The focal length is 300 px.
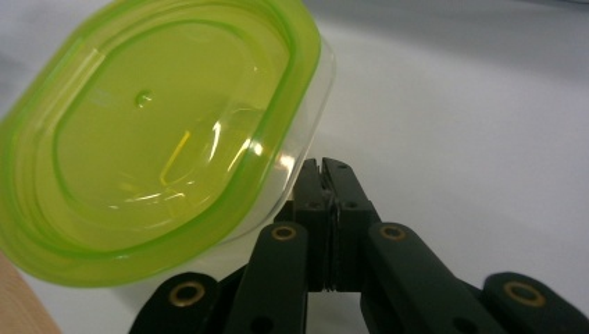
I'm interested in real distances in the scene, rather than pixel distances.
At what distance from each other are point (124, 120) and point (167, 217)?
0.248 feet

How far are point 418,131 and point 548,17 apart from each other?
7.8 centimetres

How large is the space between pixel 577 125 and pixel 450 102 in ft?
0.14

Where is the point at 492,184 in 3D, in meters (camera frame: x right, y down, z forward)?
(0.075, 0.006, 0.113)

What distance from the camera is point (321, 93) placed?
0.469 ft

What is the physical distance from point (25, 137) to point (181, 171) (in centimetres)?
11.5

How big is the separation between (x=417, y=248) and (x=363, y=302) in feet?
0.07

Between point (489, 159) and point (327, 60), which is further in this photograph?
point (327, 60)

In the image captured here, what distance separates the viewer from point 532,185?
10.9 cm

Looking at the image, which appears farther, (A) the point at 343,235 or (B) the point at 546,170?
(B) the point at 546,170

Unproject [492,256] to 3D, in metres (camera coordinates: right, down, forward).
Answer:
(0.069, 0.031, 0.104)

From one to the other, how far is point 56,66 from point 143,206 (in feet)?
0.46

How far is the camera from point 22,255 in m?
0.14

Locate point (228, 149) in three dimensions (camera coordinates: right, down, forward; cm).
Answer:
(-3.0, -0.8, 14.1)

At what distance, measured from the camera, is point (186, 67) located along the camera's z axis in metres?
0.17

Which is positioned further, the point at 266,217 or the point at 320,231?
the point at 266,217

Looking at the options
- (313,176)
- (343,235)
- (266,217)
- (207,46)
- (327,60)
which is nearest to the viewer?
(343,235)

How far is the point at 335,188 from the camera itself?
88 mm

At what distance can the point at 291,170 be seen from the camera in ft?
0.41

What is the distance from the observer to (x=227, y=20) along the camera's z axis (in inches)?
6.96

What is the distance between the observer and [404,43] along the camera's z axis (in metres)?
0.15

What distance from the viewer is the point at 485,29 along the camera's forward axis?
5.42 inches

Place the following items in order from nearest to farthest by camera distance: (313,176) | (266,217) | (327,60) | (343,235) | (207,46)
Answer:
(343,235) < (313,176) < (266,217) < (327,60) < (207,46)
